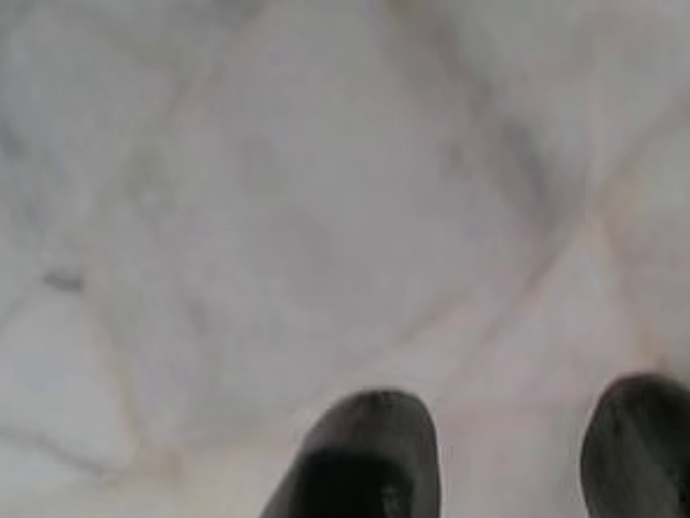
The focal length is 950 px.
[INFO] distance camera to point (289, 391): 709 mm
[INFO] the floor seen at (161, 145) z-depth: 795 mm
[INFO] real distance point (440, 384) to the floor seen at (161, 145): 302 mm
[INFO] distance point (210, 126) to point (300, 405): 242 mm
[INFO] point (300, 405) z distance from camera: 704 mm
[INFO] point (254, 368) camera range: 719 mm
